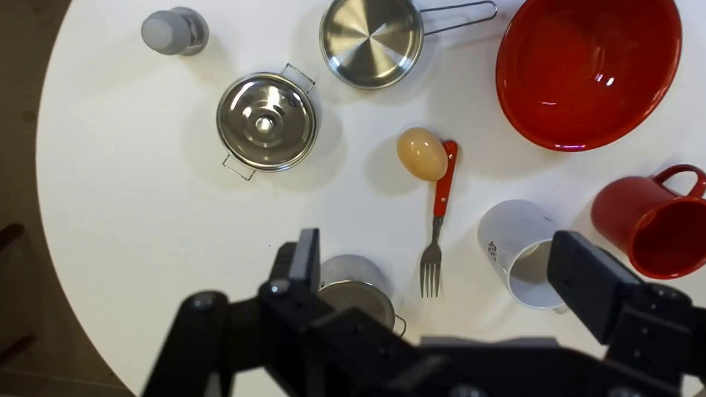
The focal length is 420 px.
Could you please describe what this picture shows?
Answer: A dark gripper reaches over a white table holding kitchen items, including metal cookware, mugs, a bowl, an egg, a fork and a small grey bottle-like object.
depth of the small steel pan at <371, 39>
(Unit: mm) Leave out the unit.
Answer: 409
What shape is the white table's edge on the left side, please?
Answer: Curved, like part of a circle
